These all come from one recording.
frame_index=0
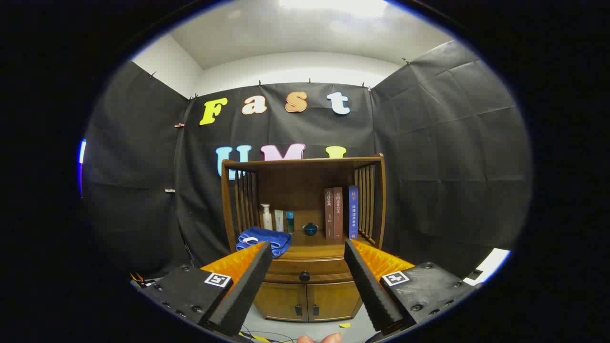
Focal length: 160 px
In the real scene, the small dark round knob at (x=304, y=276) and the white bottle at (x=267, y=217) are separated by 0.383 m, point to point.
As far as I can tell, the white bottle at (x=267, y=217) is 0.705 m from the camera.
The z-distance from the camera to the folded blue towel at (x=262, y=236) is 0.546 m.
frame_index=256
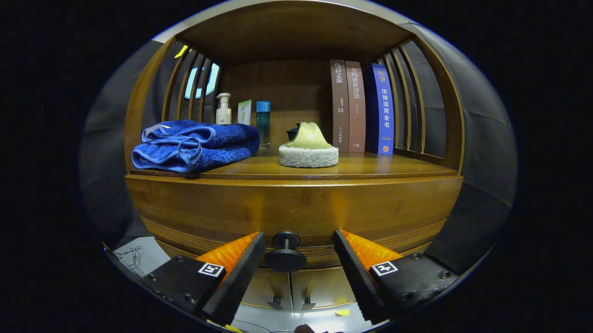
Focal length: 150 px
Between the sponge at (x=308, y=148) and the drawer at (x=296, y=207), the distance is 0.074 m.
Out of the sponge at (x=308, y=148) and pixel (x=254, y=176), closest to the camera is pixel (x=254, y=176).
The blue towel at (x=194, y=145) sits 0.138 m from the camera.
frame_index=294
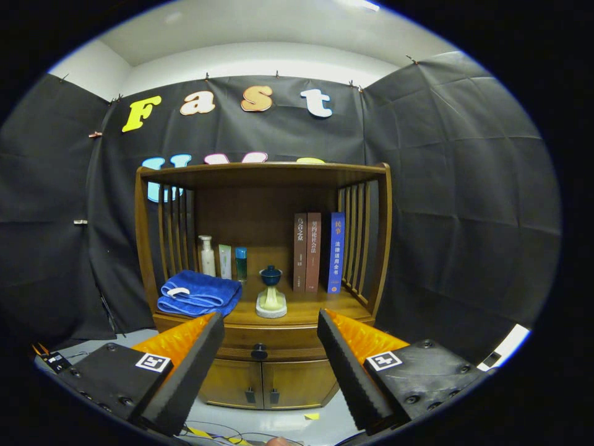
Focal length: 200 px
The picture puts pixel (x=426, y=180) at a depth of 0.809 m.
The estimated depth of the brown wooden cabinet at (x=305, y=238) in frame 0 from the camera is 0.656 m.
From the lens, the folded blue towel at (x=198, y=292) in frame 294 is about 0.408 m away.
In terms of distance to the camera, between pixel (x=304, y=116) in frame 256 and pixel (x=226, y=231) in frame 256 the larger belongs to pixel (x=304, y=116) in frame 256.
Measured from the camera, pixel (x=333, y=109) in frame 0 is 1.369 m away.
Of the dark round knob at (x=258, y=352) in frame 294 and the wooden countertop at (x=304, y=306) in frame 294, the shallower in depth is the dark round knob.
